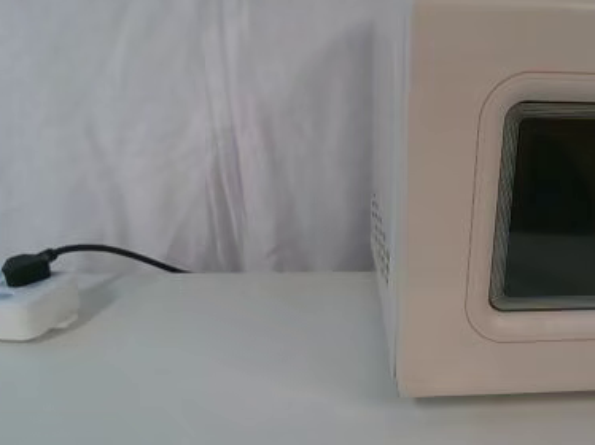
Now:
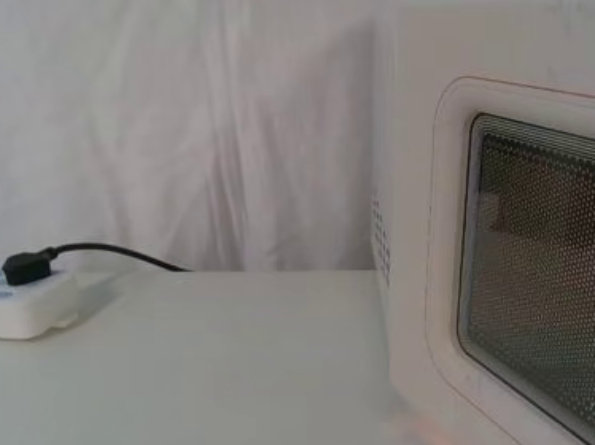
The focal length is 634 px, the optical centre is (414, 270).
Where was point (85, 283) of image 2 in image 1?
[84, 285]
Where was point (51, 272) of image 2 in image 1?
[51, 273]
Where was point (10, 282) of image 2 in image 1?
[9, 283]
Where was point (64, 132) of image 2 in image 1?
[63, 134]
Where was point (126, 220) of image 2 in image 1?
[125, 221]
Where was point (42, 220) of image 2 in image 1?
[41, 221]
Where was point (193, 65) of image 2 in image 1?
[192, 67]
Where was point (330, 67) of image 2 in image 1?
[329, 68]
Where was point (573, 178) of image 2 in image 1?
moved
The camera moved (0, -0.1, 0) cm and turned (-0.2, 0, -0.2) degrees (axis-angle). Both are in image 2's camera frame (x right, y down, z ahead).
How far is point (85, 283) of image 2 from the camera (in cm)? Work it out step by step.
Match in image 1: (84, 285)
Lens distortion: small
Without the rotation = (84, 285) rotated by (0.2, 0, 0.2) degrees = (84, 282)
Shift in x = 84 − 85 = -1 px, too small to triangulate
Depth by eye ≈ 57.9 cm
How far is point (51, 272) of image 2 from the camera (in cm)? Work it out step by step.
Match in image 1: (51, 273)
Lens distortion: small
Without the rotation = (51, 273) rotated by (0.2, 0, 0.2) degrees = (51, 270)
Shift in y = 270 − 272 = -2 px, too small to triangulate
Depth by eye ≈ 51.5 cm
